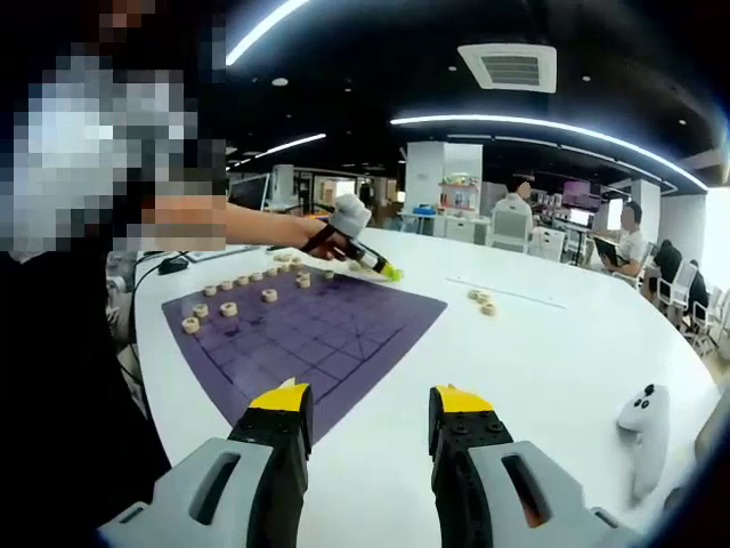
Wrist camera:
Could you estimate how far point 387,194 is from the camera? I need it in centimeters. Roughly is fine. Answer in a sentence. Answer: Along the camera's viewing axis, point 387,194 is 523 cm out.
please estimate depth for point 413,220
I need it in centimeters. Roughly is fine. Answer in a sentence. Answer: The range from the camera to point 413,220 is 435 cm.
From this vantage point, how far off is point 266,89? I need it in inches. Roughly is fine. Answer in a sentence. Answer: Point 266,89 sits 95 in from the camera.
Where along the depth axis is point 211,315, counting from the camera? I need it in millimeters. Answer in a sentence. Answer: The depth of point 211,315 is 311 mm.
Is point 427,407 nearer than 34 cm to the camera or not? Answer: yes
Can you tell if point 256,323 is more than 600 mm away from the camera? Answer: no
